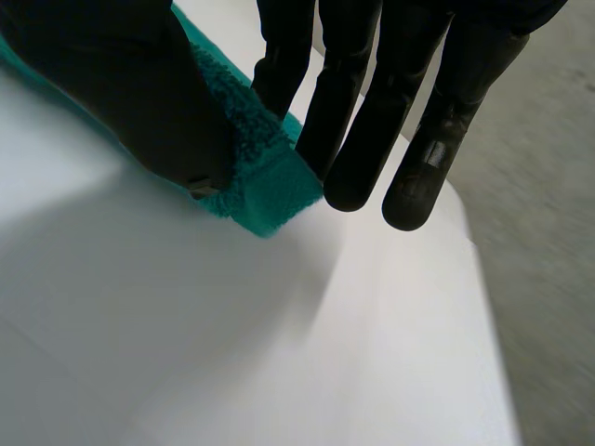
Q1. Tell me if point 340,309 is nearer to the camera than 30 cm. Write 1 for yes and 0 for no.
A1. 1

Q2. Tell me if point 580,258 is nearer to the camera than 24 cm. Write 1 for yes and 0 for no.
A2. 0

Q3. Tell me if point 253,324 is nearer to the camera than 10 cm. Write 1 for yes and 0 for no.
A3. 0

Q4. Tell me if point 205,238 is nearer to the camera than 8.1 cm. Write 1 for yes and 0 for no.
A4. 0

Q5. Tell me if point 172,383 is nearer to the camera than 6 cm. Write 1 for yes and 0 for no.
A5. 0

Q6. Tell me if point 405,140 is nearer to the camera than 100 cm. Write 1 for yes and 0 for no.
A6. 1

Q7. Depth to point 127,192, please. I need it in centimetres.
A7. 14.8

